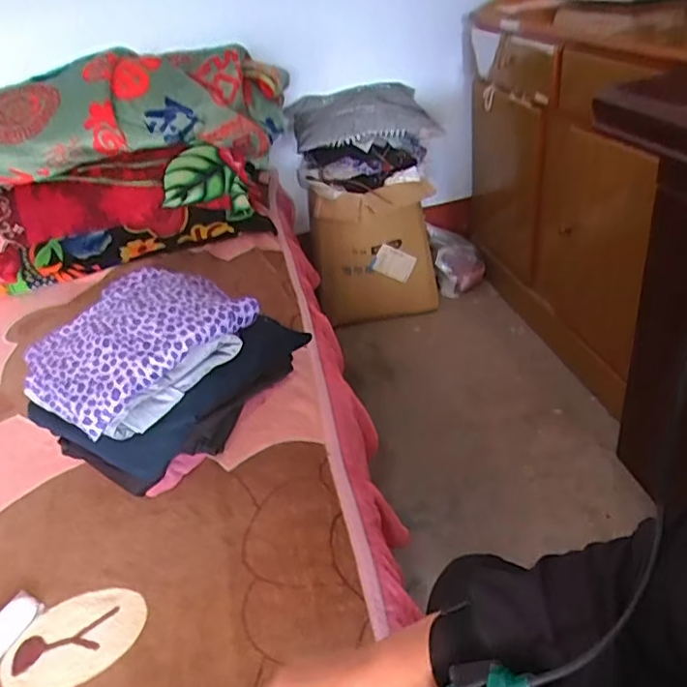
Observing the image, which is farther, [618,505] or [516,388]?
[516,388]

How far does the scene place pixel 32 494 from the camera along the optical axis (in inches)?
30.25

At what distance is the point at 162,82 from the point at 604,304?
1.010 m

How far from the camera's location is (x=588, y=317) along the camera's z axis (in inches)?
51.14

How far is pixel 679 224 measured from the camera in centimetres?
71.3

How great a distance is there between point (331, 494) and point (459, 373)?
31.16 inches

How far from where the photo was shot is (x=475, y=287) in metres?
1.678

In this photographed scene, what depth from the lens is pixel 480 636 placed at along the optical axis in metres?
0.368

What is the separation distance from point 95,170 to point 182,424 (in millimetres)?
657

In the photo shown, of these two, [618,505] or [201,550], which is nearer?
[201,550]

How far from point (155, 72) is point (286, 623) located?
0.965 m

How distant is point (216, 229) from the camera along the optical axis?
3.980 feet

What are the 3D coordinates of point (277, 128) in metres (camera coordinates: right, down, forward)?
(-0.144, -0.468, 1.251)

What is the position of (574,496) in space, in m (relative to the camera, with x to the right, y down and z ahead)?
(0.453, 0.301, 1.129)

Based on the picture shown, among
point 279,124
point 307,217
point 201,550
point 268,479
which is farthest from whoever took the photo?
point 307,217

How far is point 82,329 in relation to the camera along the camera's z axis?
73.2 cm

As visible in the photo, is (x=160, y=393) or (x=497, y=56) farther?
(x=497, y=56)

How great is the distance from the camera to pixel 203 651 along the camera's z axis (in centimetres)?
54.6

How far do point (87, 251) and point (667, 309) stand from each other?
3.497 ft

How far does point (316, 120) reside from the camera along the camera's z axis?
132.6 centimetres

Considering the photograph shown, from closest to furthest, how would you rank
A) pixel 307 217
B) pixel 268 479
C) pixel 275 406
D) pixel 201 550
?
pixel 201 550 → pixel 268 479 → pixel 275 406 → pixel 307 217

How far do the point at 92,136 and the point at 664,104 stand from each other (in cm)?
93.8

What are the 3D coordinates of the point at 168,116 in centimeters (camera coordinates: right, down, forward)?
(-32.9, -42.7, 108.3)
